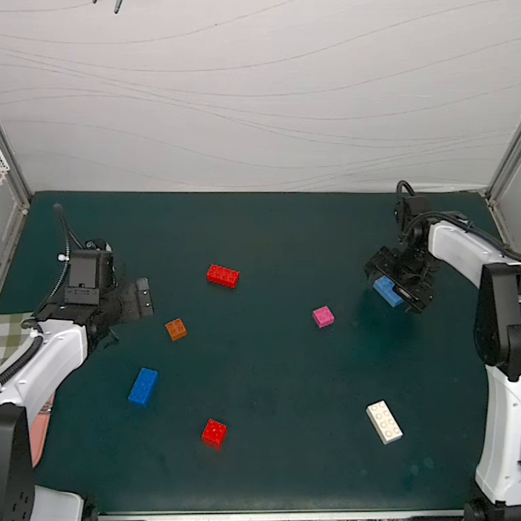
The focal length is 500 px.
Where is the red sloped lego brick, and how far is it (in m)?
(227, 277), 1.065 m
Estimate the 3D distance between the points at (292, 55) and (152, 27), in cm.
27.8
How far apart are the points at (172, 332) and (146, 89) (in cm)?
51.8
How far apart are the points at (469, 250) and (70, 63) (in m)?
0.816
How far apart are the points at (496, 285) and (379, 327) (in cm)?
46.3
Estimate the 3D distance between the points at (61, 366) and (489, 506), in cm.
58.3
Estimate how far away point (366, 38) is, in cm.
96.2
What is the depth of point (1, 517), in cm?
42.5
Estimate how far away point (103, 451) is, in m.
0.835
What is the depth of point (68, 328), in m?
0.610
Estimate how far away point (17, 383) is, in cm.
49.8
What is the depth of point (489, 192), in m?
1.259
